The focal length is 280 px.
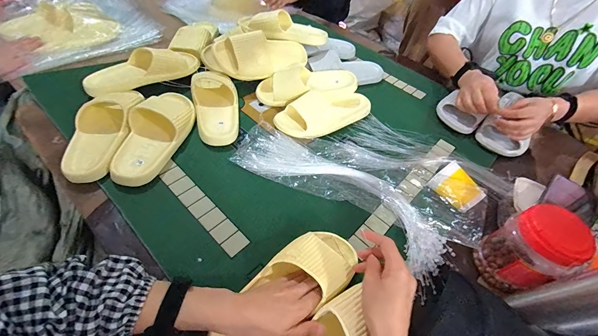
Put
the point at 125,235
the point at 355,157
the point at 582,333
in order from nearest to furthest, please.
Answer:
the point at 582,333 < the point at 125,235 < the point at 355,157

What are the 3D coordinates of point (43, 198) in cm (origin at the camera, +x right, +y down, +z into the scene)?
(-63.0, 7.6, 68.0)

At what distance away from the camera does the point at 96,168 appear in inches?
19.09

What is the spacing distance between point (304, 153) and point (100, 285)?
39.2 centimetres

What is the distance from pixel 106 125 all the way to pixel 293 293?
0.512 metres

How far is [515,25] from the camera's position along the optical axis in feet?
2.437

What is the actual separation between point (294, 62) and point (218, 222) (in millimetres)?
481

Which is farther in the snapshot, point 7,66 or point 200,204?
point 7,66

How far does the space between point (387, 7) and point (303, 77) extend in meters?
1.976

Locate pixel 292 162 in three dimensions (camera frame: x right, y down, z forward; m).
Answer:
(-0.013, -0.010, 0.566)

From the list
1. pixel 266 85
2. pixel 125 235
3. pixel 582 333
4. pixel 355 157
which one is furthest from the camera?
pixel 266 85

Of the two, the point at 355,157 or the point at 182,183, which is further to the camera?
the point at 355,157

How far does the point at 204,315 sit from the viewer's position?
318mm

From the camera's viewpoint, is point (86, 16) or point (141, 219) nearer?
point (141, 219)

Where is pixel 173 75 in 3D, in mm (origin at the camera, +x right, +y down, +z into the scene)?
(-301, -220, 665)

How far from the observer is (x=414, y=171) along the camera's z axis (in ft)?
1.769

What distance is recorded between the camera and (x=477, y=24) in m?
0.816

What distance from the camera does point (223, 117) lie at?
0.618 m

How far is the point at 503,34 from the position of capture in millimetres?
769

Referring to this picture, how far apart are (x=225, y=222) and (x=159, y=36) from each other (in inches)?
25.49

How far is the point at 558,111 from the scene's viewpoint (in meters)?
0.676

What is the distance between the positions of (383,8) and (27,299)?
2.588m

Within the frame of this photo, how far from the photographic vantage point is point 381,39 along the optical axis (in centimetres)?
247.0
